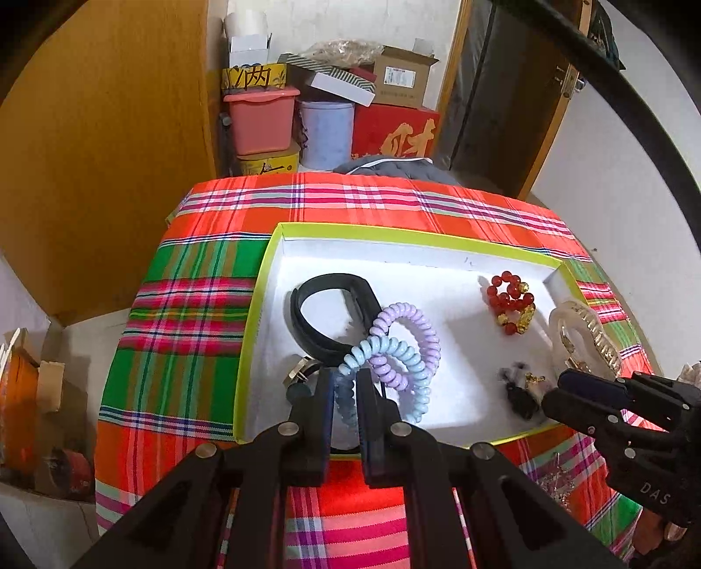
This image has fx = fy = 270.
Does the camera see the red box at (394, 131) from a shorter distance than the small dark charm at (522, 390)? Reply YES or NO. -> NO
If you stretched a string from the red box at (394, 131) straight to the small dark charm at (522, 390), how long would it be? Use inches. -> Around 42.3 inches.
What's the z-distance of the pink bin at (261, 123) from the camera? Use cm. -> Approximately 62.2 centimeters.
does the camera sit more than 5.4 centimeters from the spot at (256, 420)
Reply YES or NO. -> YES
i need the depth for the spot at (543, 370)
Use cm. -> About 16.8 centimeters from the camera.
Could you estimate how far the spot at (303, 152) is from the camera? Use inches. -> Roughly 32.7 inches from the viewpoint.
